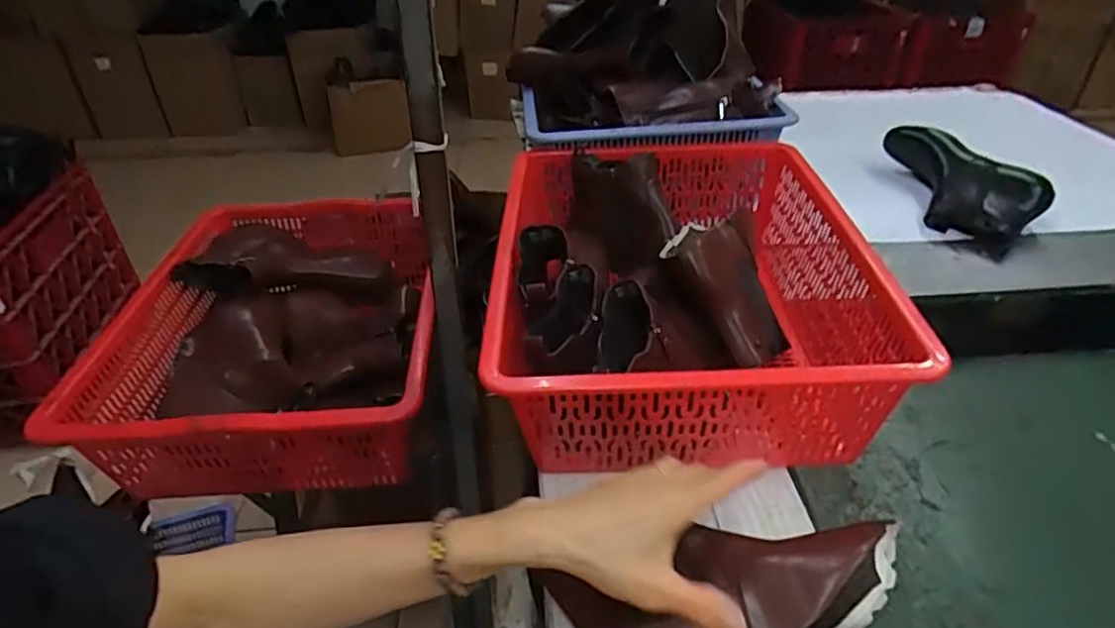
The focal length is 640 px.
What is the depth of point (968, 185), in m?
0.941
